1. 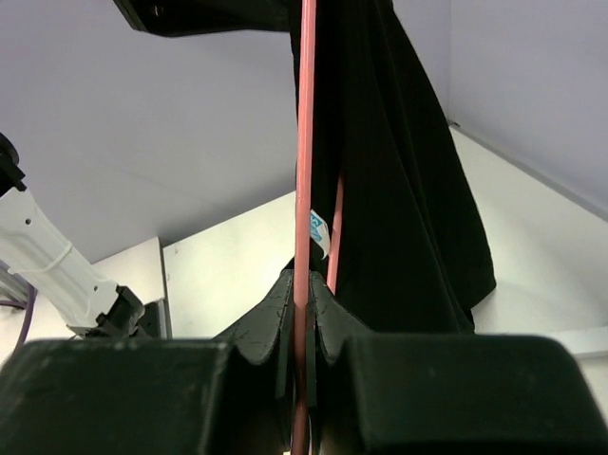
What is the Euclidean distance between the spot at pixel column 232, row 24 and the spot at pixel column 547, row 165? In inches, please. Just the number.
27.1
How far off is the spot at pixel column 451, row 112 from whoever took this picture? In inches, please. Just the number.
34.8
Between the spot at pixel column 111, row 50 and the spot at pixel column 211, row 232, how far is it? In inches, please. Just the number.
14.8
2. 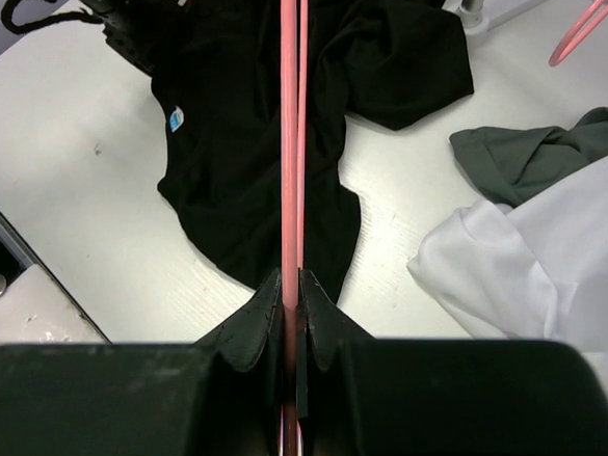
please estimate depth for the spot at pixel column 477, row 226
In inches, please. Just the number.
15.1
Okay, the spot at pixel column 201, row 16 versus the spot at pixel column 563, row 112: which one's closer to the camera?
spot at pixel column 563, row 112
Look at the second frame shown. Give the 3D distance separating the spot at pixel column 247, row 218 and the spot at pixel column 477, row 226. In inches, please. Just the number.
9.2
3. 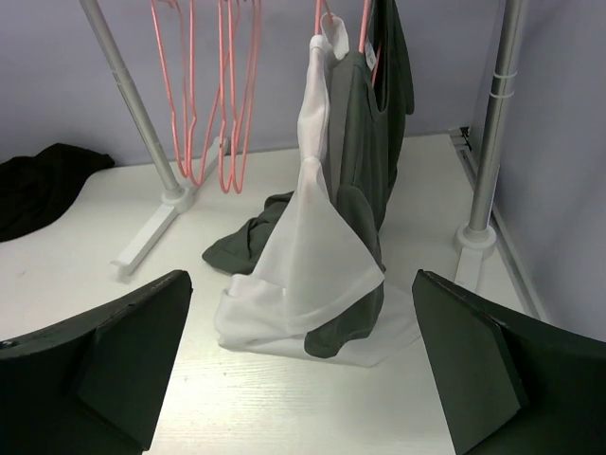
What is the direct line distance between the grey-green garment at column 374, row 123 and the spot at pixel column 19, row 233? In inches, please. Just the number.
28.9
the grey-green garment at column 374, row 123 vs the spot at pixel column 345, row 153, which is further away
grey-green garment at column 374, row 123
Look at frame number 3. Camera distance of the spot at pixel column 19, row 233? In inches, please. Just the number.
28.8
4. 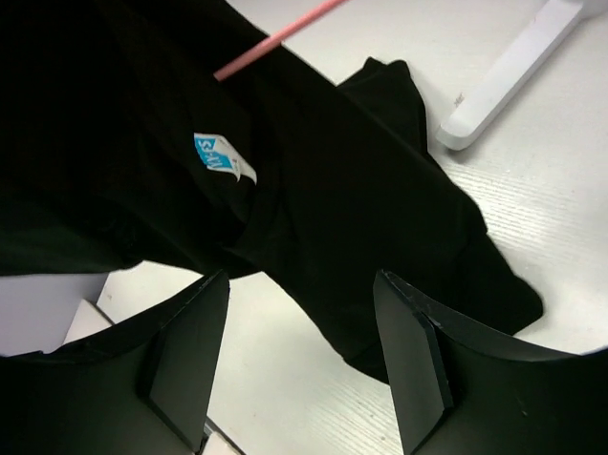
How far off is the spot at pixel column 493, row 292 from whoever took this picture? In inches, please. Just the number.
11.8
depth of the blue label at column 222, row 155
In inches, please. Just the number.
6.5
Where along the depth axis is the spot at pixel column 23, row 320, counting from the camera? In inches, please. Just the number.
23.9
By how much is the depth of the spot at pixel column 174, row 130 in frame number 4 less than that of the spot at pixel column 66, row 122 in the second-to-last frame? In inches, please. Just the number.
25.2
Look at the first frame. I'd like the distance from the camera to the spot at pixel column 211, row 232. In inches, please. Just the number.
31.2
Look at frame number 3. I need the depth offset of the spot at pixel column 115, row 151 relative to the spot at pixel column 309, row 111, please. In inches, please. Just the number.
22.0
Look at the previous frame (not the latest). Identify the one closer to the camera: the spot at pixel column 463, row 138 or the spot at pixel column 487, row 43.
spot at pixel column 487, row 43
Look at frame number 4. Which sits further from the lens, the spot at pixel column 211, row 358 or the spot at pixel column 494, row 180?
spot at pixel column 494, row 180
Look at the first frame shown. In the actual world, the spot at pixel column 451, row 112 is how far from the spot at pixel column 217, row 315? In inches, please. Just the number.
27.7
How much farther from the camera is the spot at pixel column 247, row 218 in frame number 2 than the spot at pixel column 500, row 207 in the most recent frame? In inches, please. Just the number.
4.4
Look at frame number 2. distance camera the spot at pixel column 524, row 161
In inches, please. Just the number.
16.6
